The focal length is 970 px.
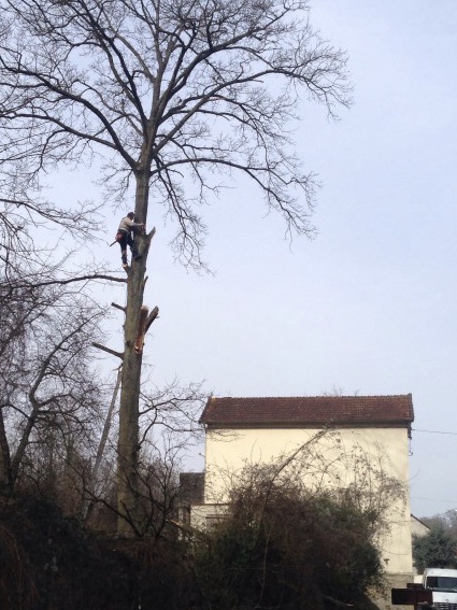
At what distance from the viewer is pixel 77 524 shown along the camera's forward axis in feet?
44.8

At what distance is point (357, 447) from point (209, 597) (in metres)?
15.4

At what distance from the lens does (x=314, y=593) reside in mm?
19430

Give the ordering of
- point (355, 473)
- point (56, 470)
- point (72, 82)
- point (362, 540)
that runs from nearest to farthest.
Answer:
point (56, 470), point (72, 82), point (362, 540), point (355, 473)

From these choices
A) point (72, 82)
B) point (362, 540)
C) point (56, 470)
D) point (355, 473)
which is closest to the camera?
point (56, 470)

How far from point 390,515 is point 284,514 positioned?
64.4 ft

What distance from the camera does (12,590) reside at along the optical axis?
37.2 feet

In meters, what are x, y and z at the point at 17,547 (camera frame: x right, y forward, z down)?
(-2.54, 11.50, 2.91)

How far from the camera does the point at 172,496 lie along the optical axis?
51.0ft

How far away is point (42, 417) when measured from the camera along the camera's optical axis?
16172mm

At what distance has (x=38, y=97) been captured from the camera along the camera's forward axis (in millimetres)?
17373

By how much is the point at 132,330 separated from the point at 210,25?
6.12 meters

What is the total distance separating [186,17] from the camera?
18976mm

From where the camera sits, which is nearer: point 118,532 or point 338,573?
point 118,532

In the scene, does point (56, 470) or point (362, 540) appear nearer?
point (56, 470)

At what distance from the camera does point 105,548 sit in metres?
14.0

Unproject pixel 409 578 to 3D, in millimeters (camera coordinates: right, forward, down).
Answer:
(7168, 38010, 10831)

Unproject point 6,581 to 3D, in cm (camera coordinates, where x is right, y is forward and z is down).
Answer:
(-262, 1127, 327)

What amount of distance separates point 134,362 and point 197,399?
1380mm

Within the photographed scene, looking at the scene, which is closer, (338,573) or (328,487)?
(338,573)

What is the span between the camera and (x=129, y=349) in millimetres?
17924

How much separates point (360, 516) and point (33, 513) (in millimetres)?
14946

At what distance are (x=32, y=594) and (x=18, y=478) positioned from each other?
197 cm
